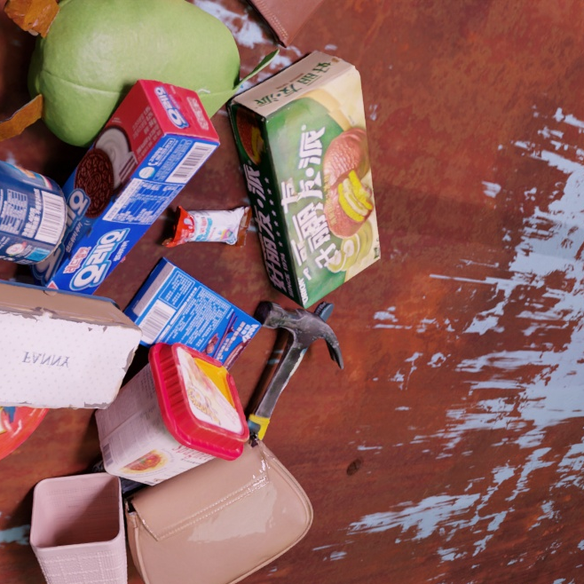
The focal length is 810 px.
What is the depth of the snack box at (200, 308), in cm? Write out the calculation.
Opposite edges: (138, 290), (238, 356)
Physical size ≈ 12.5 cm
Apparent size = √((238 - 138)² + (356 - 290)²) = 120 px
Depth = focal length · physical size / apparent size = 810 · 12.5 / 120 = 84.4 cm
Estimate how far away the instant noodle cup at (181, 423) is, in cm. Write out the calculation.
Opposite edges: (95, 420), (246, 420)
Physical size ≈ 15.2 cm
Apparent size = 246 - 95 = 151 px
Depth = focal length · physical size / apparent size = 810 · 15.2 / 151 = 81.5 cm
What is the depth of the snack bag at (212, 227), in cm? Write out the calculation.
Opposite edges: (162, 244), (251, 209)
Physical size ≈ 9.4 cm
Apparent size = √((251 - 162)² + (244 - 209)²) = 96 px
Depth = focal length · physical size / apparent size = 810 · 9.4 / 96 = 79.3 cm
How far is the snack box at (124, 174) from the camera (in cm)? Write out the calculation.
Opposite edges: (194, 91), (47, 287)
Physical size ≈ 19.5 cm
Apparent size = √((194 - 47)² + (287 - 91)²) = 245 px
Depth = focal length · physical size / apparent size = 810 · 19.5 / 245 = 64.5 cm
